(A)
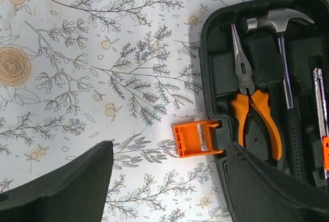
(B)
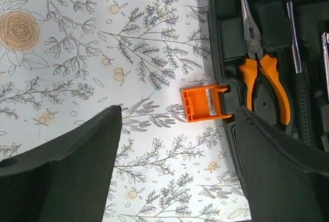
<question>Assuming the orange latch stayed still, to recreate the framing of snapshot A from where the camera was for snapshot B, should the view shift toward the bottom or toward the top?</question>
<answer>toward the top</answer>
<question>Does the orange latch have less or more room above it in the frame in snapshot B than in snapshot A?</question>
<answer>less</answer>
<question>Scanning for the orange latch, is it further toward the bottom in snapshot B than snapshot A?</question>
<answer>no</answer>
